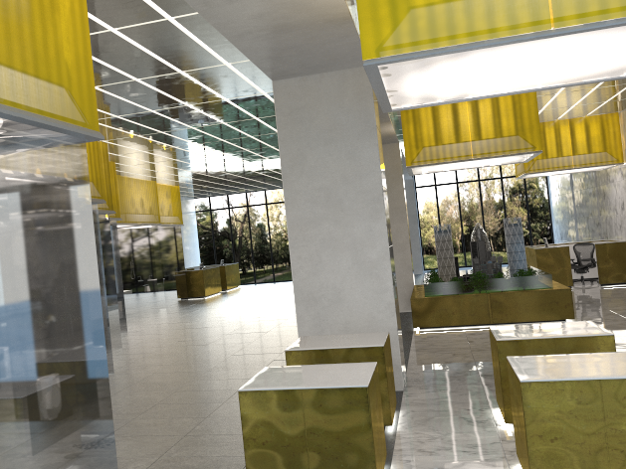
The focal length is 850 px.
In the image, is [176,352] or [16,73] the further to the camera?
[176,352]

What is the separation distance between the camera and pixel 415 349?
1948 centimetres

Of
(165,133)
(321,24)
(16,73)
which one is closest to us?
(16,73)

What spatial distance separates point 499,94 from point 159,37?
496cm

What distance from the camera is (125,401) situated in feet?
48.9

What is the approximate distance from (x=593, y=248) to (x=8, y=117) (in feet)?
98.2

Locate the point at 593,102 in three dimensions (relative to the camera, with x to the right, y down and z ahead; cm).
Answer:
(823, -399, 2862)

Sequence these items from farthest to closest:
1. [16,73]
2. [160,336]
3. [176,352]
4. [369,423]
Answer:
1. [160,336]
2. [176,352]
3. [369,423]
4. [16,73]

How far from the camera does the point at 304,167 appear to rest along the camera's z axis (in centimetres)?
1475

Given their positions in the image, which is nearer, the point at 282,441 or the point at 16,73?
the point at 16,73

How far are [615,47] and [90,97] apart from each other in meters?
5.03

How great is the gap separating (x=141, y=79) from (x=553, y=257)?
20440 mm

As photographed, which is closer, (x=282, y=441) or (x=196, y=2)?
(x=282, y=441)

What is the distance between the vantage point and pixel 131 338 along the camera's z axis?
2613cm

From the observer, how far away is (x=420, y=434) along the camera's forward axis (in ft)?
37.5

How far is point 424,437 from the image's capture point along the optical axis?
1126 centimetres

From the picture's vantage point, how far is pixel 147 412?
45.2 ft

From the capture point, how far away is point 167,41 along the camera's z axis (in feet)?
43.1

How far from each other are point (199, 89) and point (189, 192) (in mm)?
31760

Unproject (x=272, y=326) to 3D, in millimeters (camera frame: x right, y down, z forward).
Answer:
(-1298, 2853, 26755)

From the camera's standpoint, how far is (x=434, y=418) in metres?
12.3

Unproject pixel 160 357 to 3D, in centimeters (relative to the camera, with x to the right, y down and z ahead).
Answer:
(-376, 307, 2094)

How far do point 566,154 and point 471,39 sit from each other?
2574cm
